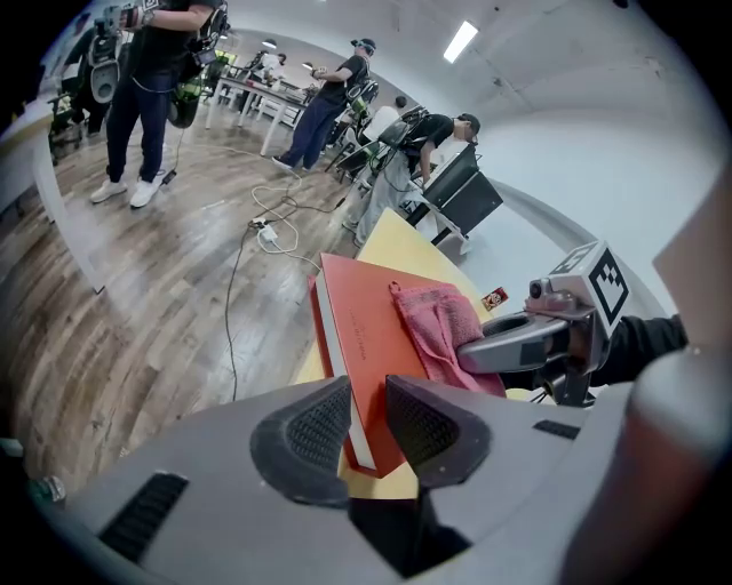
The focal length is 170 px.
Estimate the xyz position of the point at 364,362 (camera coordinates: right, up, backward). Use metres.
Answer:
(-0.002, -0.054, -0.123)

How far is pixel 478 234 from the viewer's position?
1683 mm

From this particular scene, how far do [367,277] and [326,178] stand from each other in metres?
2.780

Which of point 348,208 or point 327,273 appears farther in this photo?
point 348,208

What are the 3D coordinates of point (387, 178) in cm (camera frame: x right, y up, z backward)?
(17.4, 96.2, -133.4)

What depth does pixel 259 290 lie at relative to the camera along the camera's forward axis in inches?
33.94

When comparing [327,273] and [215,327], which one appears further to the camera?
[215,327]

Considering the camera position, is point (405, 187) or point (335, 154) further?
point (335, 154)

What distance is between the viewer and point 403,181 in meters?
1.344

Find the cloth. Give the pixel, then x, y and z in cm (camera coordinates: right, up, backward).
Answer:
[440, 326], at (6.7, -3.3, -14.8)

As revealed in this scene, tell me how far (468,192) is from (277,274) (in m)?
1.595

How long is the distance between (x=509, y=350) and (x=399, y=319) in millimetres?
99

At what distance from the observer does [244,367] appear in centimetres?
63.0

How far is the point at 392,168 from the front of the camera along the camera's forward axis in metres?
1.269

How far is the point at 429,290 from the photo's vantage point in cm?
16.9

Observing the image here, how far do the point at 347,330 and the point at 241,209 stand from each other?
1463mm

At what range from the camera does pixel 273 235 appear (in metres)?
1.073

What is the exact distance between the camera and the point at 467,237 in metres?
1.562
